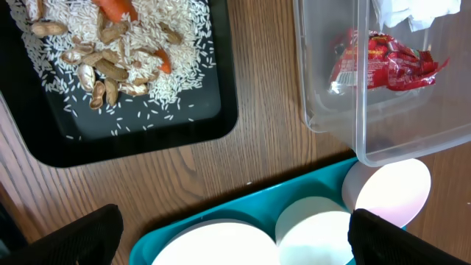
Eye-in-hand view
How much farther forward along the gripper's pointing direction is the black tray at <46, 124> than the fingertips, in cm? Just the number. 13.3
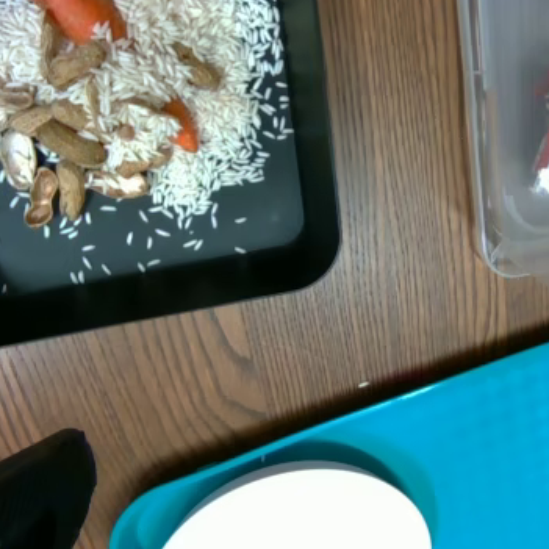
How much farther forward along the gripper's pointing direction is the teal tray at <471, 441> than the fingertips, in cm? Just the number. 19.2
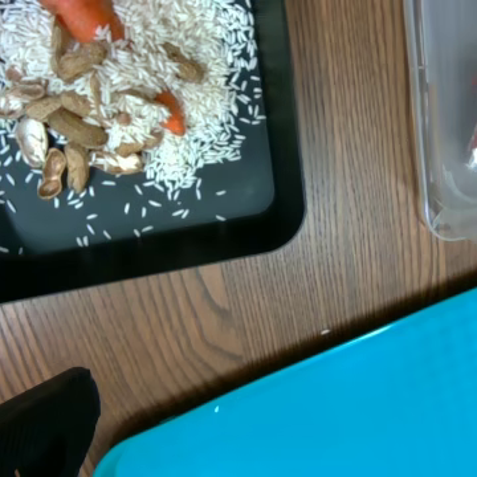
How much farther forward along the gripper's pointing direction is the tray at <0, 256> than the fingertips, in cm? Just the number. 14.4
